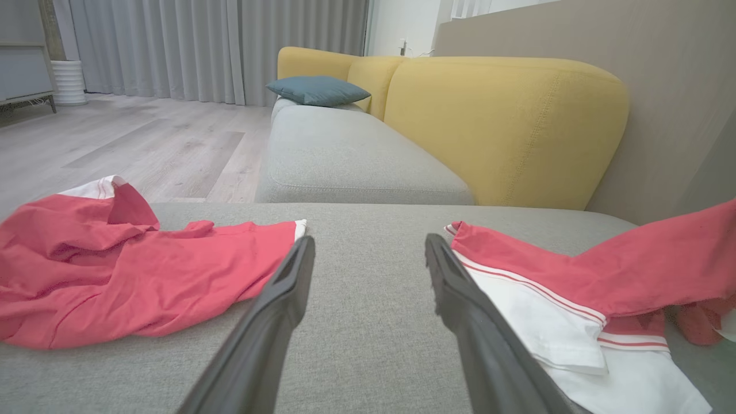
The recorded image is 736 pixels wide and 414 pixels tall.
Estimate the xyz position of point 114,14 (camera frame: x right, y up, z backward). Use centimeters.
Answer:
(-254.4, 205.7, -262.9)

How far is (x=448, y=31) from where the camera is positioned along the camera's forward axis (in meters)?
1.565

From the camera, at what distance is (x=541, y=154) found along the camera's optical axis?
0.663 metres

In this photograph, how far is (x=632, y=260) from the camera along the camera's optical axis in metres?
0.284

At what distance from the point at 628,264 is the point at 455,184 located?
498 millimetres

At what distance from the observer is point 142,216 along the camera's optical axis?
1.046ft

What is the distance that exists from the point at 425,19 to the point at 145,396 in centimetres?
221.4

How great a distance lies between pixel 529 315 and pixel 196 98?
3872 mm

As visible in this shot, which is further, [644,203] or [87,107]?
[87,107]

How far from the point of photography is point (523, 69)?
27.39 inches

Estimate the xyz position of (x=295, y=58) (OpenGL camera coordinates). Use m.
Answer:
(-0.663, 1.465, -2.529)

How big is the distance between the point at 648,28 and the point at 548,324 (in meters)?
0.880

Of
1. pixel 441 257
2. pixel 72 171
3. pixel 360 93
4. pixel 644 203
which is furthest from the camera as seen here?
pixel 360 93

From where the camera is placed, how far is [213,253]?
0.279m

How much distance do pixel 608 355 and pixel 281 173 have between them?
629 mm

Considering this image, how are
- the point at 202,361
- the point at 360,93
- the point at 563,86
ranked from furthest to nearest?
the point at 360,93 > the point at 563,86 > the point at 202,361

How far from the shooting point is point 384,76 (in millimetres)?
1633

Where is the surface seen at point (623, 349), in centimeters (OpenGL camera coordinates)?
(23.9, -12.2, -25.2)

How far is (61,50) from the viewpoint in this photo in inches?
88.30

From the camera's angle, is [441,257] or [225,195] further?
[225,195]

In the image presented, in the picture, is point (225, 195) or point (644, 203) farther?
point (225, 195)

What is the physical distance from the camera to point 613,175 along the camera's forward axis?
746 millimetres

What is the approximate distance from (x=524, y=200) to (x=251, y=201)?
1.049 meters
